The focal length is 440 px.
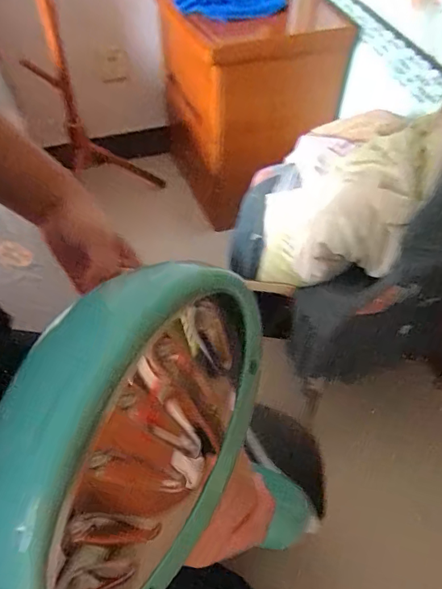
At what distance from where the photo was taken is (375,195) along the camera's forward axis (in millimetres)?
709

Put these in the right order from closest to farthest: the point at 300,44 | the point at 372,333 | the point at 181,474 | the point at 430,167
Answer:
the point at 181,474 → the point at 430,167 → the point at 372,333 → the point at 300,44

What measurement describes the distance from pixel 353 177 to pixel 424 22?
577 millimetres

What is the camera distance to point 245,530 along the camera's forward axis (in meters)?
0.202

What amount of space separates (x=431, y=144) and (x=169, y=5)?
36.94 inches

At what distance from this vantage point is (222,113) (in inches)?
51.80

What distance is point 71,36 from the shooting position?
1.683m

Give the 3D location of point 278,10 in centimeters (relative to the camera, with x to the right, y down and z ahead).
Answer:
(14.8, -64.5, 135.8)

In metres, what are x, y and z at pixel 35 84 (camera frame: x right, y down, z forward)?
(-0.491, -0.497, 1.397)

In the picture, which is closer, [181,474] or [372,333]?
[181,474]

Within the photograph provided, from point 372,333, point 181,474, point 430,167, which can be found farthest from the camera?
point 372,333

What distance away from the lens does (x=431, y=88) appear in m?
1.157

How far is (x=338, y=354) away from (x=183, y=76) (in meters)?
0.928

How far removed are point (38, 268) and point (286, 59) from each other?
861 mm

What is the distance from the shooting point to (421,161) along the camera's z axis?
2.274 feet

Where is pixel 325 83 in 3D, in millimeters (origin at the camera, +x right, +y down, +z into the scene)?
(262, -467, 1291)

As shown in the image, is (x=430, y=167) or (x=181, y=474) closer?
(x=181, y=474)

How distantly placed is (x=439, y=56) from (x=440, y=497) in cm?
99.5

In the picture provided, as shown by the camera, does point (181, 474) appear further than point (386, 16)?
No

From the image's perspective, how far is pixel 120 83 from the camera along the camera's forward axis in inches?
66.42

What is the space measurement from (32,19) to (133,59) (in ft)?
1.278

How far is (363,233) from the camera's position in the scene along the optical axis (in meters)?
0.700

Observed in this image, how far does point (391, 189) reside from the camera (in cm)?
70.3
